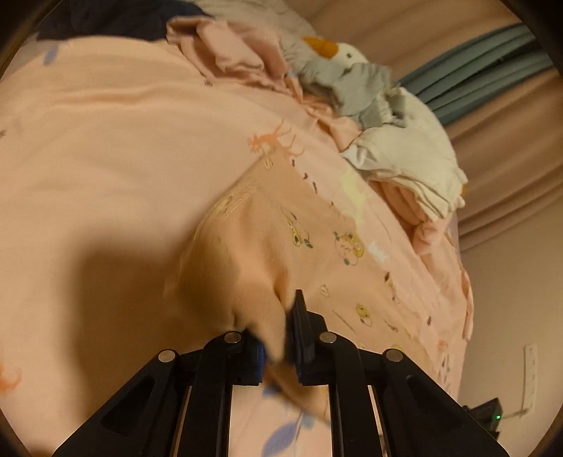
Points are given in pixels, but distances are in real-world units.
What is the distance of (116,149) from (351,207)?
0.302m

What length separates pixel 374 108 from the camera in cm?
37.6

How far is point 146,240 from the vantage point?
0.124 m

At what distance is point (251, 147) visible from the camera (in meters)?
0.221

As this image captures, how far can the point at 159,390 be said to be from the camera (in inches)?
1.90

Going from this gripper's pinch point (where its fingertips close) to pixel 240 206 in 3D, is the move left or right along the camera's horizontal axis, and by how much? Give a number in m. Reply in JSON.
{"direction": "left", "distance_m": 0.028}

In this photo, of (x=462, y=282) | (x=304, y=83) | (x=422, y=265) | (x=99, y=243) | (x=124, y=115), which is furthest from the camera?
(x=462, y=282)

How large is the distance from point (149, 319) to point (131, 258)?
0.040 metres

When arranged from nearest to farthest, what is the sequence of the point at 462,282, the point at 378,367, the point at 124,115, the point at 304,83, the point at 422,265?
the point at 378,367, the point at 124,115, the point at 304,83, the point at 422,265, the point at 462,282

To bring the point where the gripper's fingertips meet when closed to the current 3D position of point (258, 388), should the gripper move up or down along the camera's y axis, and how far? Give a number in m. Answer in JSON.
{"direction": "down", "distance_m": 0.073}

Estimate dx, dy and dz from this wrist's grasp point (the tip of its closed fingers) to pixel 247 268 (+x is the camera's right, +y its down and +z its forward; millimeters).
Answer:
(-18, -20, -16)

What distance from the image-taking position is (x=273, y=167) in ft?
0.737

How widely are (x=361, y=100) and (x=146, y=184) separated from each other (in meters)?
0.435

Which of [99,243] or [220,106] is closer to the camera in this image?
[99,243]

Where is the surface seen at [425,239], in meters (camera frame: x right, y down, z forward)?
(0.294, -0.002, 0.372)

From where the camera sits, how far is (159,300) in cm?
11.6

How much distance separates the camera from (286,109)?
1.033 ft

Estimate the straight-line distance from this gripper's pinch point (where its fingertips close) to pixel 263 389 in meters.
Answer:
0.077

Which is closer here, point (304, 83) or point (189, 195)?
point (189, 195)

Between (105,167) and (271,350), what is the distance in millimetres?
163

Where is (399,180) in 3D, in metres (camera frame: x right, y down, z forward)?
(0.217, -0.110, 0.343)

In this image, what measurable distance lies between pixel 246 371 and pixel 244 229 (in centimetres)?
8.8

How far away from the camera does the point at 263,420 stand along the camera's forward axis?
0.394ft

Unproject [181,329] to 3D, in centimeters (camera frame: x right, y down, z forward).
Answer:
(-6.3, 5.6, 11.8)

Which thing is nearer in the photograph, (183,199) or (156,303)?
(156,303)

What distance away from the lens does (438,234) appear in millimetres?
355

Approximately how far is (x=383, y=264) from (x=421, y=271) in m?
0.188
